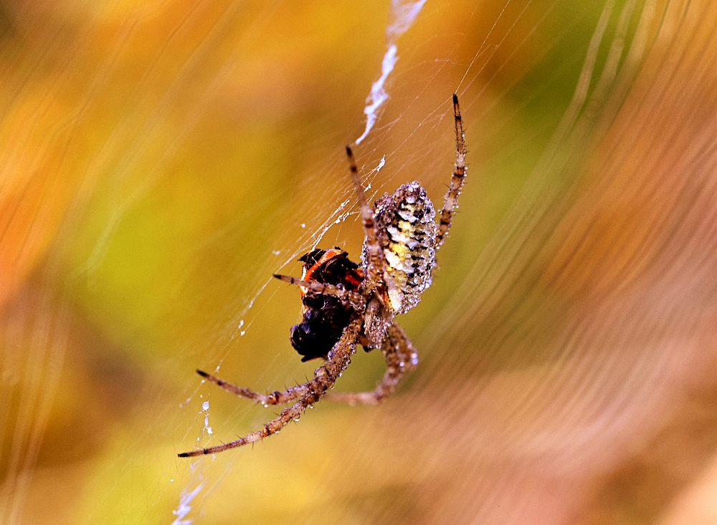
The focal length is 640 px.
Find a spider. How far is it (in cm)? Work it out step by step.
Location: (362, 298)
Edge pixels: (213, 453), (459, 109)
Size in the image = sqrt((459 - 213)**2 + (453 - 109)**2) = 423 px
True size ~ 3.4 cm
Depth = focal length * true size / size in the image = 640 * 3.4 / 423 = 5.1 cm
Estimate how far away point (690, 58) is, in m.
0.07
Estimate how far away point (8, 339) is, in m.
0.06
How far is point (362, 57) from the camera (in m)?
0.06
